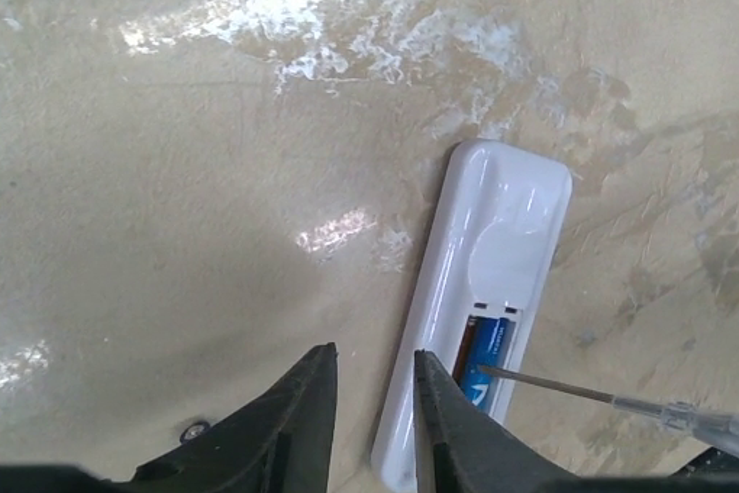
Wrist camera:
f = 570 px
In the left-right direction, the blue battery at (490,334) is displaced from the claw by 0.039 m to the right.
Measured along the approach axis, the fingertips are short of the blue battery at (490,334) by 0.036 m.
